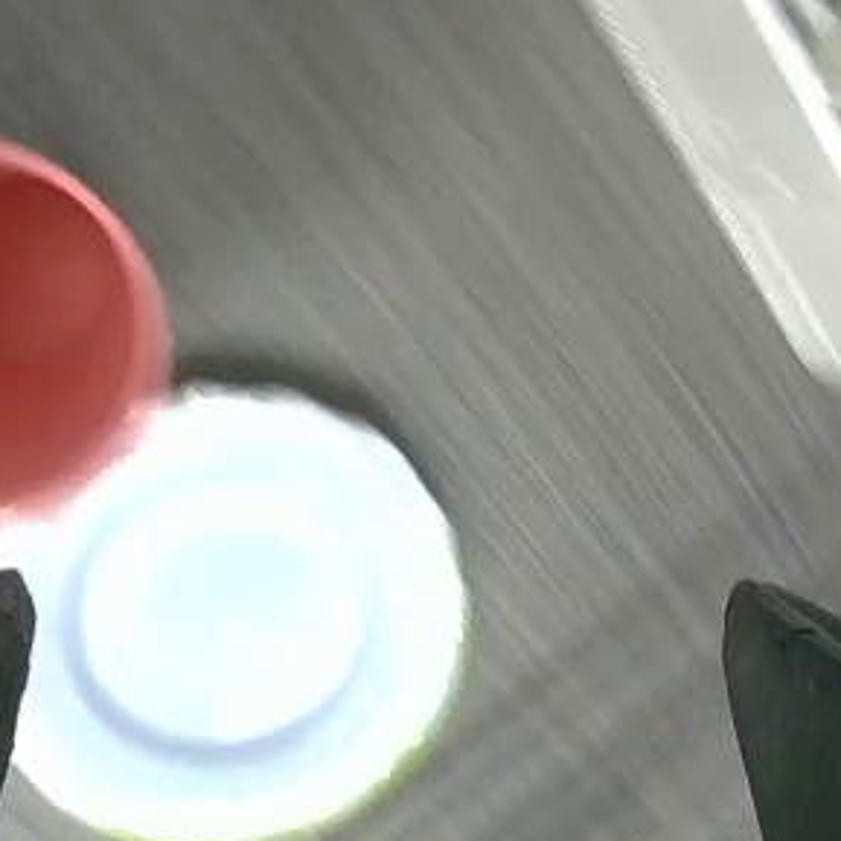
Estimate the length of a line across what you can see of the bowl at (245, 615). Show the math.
Physical size ~ 15.0 cm
Edge pixels: (29, 778), (424, 480)
Apparent size = sqrt((424 - 29)**2 + (778 - 480)**2) = 495 px
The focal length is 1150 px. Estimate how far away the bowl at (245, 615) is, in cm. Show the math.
Distance = focal length * physical size / apparent size = 1150 * 15.0 / 495 = 34.8 cm
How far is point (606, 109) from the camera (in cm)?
34.8
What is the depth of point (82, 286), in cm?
31.6
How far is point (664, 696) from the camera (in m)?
0.419
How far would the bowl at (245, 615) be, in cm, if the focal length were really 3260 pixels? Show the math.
Distance = focal length * physical size / apparent size = 3260 * 15.0 / 495 = 98.8 cm
